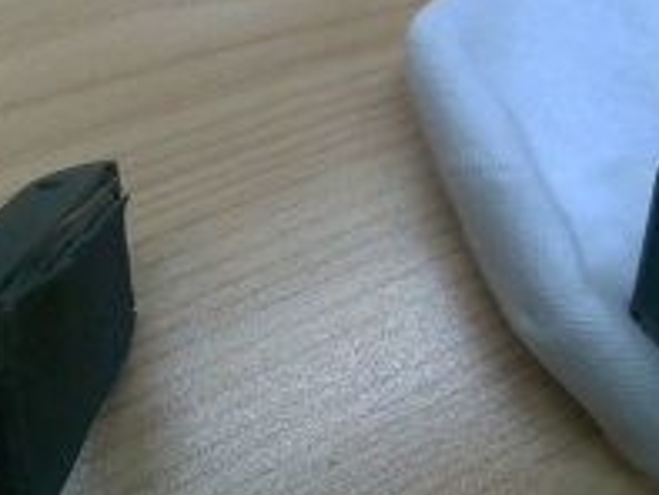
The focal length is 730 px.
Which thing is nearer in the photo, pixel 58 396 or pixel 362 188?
pixel 58 396

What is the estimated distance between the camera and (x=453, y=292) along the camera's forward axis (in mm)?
106

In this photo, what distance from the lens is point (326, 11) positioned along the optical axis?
5.01 inches

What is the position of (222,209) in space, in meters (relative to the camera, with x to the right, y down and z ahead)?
(-0.016, -0.006, 0.111)

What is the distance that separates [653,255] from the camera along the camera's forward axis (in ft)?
0.284

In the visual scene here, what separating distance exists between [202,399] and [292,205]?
0.032 meters

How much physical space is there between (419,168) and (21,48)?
0.070 meters

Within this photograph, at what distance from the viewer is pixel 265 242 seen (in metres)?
0.108

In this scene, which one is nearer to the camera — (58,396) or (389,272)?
(58,396)

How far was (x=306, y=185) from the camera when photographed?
112mm

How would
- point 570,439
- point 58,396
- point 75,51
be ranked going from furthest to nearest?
point 75,51, point 570,439, point 58,396

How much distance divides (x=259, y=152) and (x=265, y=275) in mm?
21

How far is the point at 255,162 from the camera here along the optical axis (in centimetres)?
11.4

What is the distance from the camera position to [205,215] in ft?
0.361

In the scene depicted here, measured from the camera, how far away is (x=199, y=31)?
125 millimetres

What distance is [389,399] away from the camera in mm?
99

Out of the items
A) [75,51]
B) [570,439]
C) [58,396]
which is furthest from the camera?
[75,51]

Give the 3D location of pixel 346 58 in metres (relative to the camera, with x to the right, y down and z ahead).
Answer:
(0.003, -0.032, 0.123)

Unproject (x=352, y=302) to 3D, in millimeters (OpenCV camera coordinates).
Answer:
(3, 8, 105)

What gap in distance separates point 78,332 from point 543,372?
0.202 feet

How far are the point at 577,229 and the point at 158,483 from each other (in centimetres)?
6.4

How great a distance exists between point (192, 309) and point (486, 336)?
4.2cm
